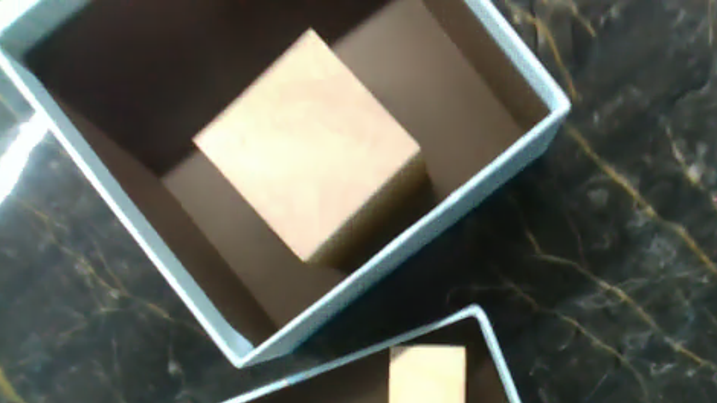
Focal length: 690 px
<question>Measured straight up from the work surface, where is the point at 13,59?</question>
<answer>around 6.5 centimetres</answer>
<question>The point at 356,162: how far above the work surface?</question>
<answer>around 6.2 centimetres</answer>
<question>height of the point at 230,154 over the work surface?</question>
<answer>around 6.2 centimetres</answer>
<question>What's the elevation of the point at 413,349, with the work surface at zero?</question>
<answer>around 2.5 centimetres</answer>
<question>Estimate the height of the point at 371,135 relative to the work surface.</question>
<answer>around 6.2 centimetres</answer>
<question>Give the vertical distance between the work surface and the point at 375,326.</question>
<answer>around 0.0 centimetres</answer>
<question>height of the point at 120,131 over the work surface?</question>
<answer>around 1.6 centimetres</answer>
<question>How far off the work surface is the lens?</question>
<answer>around 30.8 centimetres</answer>
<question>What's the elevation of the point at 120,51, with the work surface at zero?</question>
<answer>around 3.2 centimetres</answer>
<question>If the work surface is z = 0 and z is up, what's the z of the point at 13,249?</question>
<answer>around 0.0 centimetres</answer>
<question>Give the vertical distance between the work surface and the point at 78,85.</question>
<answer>around 4.0 centimetres</answer>
